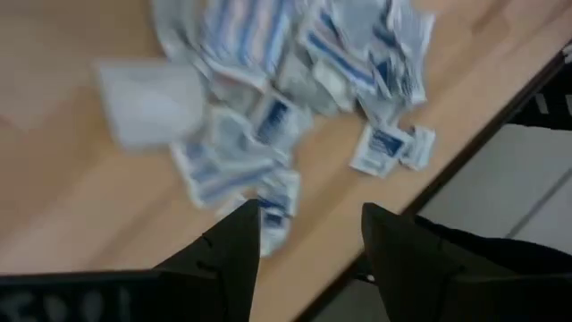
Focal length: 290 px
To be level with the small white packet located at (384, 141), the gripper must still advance 17.4 cm.
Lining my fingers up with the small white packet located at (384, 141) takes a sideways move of 8.2 cm to the right.
